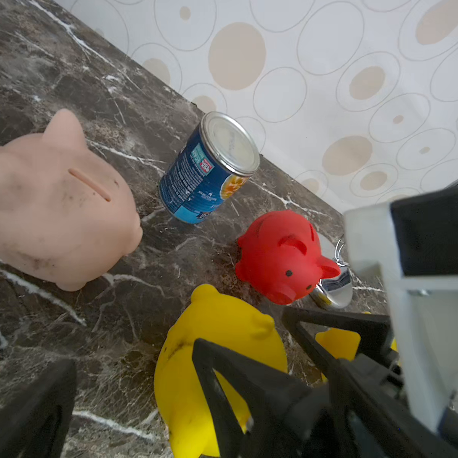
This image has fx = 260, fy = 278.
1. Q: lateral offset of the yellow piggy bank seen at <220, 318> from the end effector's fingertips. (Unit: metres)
Right: 0.015 m.
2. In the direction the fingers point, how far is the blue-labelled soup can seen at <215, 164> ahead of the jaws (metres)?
Approx. 0.212 m.
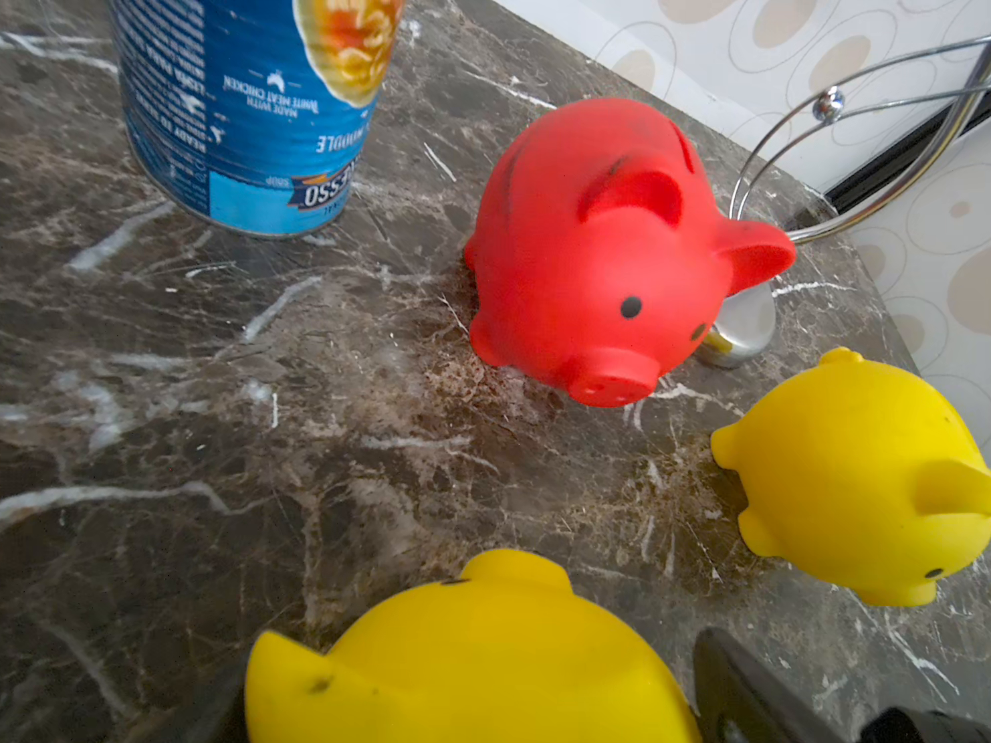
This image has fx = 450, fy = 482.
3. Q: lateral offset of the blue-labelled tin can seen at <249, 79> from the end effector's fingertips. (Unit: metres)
Left: 0.068 m.
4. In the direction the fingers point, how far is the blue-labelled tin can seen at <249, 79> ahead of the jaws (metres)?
Approx. 0.092 m.
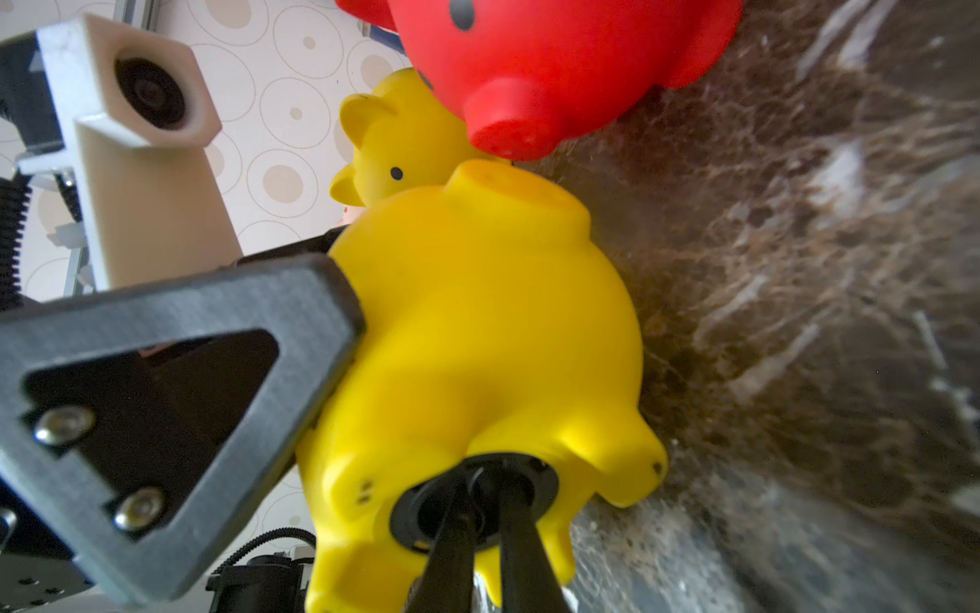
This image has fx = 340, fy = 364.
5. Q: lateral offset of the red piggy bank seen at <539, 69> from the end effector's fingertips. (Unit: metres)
Right: 0.013 m.
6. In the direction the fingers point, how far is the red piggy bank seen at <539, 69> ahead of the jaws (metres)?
Approx. 0.046 m.
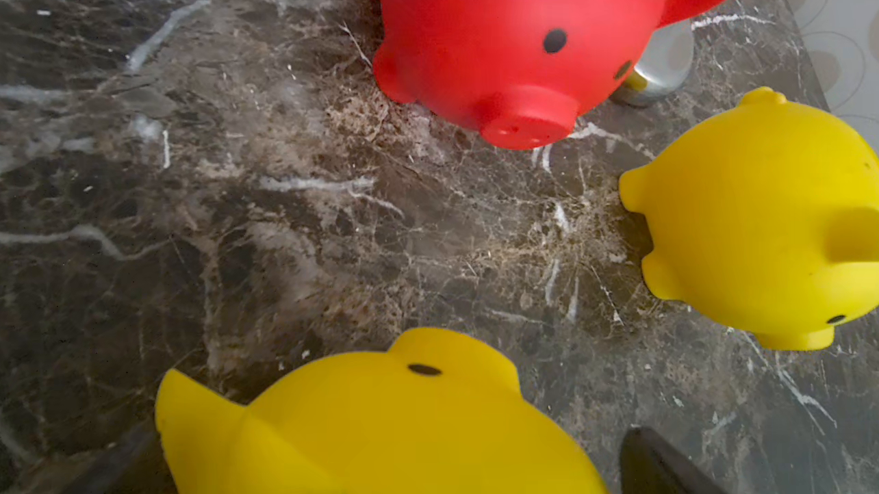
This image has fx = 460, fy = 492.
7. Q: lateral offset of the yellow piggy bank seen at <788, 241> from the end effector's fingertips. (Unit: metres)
Right: 0.178 m.
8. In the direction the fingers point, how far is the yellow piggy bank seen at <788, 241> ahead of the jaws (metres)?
Approx. 0.111 m.
